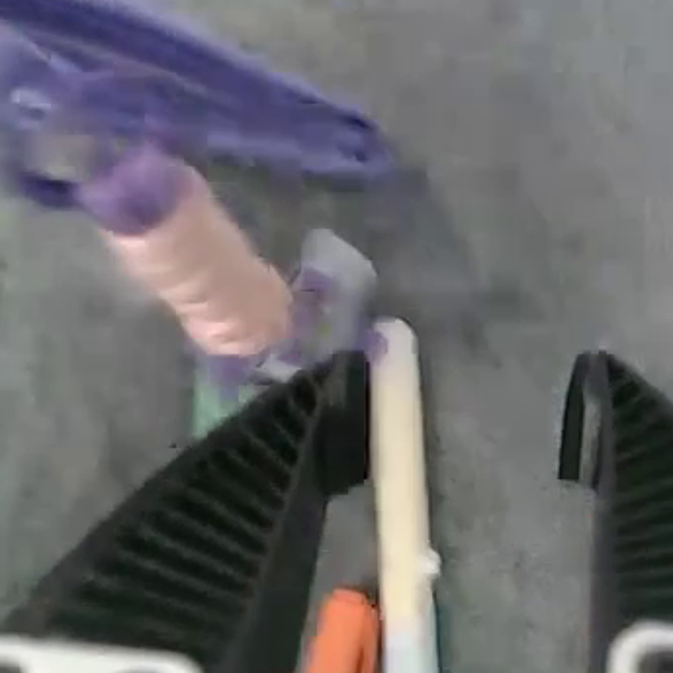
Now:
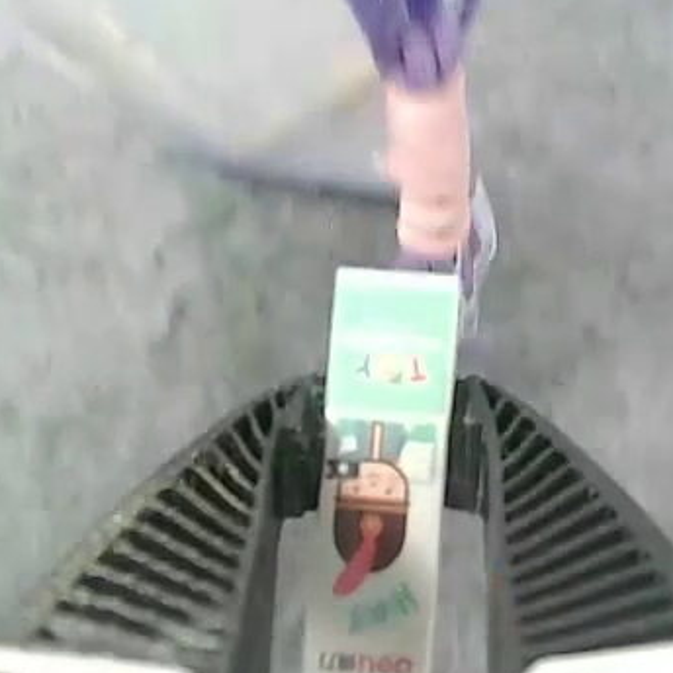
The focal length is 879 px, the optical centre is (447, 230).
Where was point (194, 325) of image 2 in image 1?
[11, 272]
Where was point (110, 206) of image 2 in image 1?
out of view
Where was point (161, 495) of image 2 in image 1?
on the gripper
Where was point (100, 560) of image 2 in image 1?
on the gripper
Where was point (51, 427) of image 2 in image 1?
out of view
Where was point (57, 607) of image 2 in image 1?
on the gripper
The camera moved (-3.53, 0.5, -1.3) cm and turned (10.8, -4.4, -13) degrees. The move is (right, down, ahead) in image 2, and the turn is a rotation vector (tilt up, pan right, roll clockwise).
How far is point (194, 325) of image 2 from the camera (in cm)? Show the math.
Same point in image 1: (11, 272)
Lens distortion: small
Corrected for the turn = (11, 272) rotated by (-10.8, 4.4, 13) degrees = (69, 344)
Disparity in x = 69 - 194 = -125 px
Pixels from centre = 69 - 447 = -378 px
Depth = (focal length · move right - pixels from centre · move ahead) / disparity = (879 · (-3.53) - (-378) · (-1.3)) / (-125) = (-3102.87 - 491.4) / (-125) = -3594.27 / (-125) = 28.8 cm
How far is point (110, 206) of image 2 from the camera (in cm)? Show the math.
Same point in image 1: out of view, so can't triangulate
Depth by eye ≈ 32.2 cm
